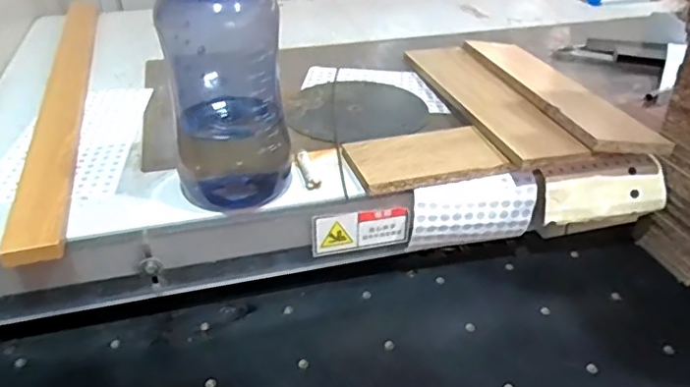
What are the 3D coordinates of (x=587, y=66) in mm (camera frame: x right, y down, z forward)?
(359, -189, 853)

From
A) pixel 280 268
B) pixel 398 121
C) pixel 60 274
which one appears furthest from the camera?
pixel 398 121

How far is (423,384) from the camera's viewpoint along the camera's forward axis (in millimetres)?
505

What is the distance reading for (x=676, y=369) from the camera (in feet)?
1.711

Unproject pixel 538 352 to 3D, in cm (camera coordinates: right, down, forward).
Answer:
(18.0, 14.8, 53.5)

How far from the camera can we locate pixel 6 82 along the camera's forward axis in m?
0.785

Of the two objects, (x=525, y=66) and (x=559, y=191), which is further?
(x=525, y=66)

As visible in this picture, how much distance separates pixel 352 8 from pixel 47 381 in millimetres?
787

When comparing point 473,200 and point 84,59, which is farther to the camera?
point 84,59

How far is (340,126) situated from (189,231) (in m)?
0.237

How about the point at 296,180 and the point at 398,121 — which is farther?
the point at 398,121

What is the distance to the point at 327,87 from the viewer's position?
30.71 inches

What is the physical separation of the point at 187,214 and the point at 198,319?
0.111 meters

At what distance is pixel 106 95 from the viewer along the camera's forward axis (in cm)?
74.4

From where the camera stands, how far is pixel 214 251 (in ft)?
1.794

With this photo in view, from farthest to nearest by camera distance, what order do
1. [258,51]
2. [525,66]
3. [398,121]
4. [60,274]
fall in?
[525,66] → [398,121] → [60,274] → [258,51]

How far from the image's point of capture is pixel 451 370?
518 mm

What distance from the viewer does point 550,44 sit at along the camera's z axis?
901 mm

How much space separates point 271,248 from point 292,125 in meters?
0.185

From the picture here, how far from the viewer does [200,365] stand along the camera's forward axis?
0.522 metres

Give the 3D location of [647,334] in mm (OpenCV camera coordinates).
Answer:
(293, 137, 557)

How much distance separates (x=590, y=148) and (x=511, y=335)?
0.200 metres

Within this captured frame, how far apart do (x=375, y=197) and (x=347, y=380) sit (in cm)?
17.2
